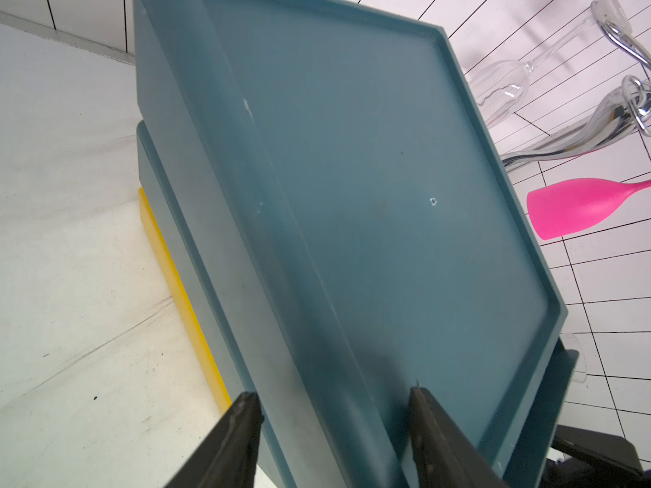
does the point at [295, 104] exceed 2 inches in distance from the camera
a. Yes
b. No
-> a
does the point at [137, 336] exceed 6 inches in distance from the camera
a. No
b. Yes
-> b
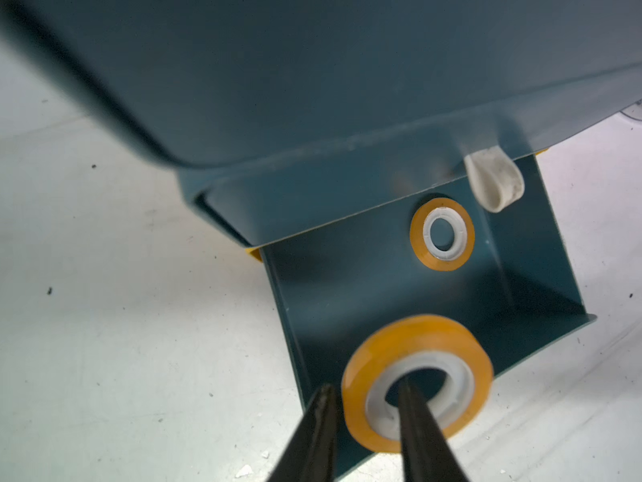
does the point at [324, 452] exceed 2 inches in distance from the camera
a. No
b. Yes
-> b
does the point at [621, 199] exceed 4 inches in distance from the camera
a. No
b. Yes
-> b
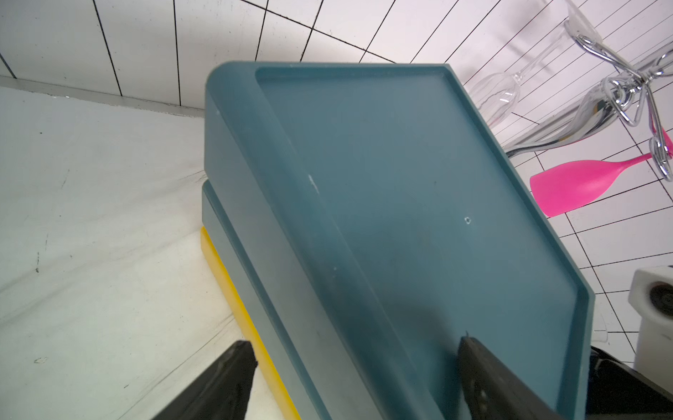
does the point at [534, 209] exceed 10 inches in distance from the camera
a. Yes
b. No
-> b
does the point at [248, 176] exceed 2 inches in distance from the camera
a. No
b. Yes
-> b
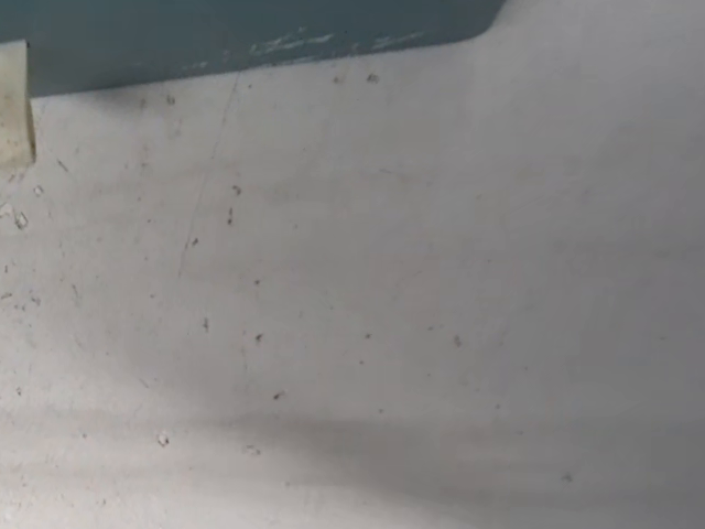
does the point at [628, 50] exceed 9 inches in distance from the camera
a. Yes
b. No
-> b
does the point at [447, 446] exceed 16 inches in distance from the camera
a. No
b. Yes
-> a
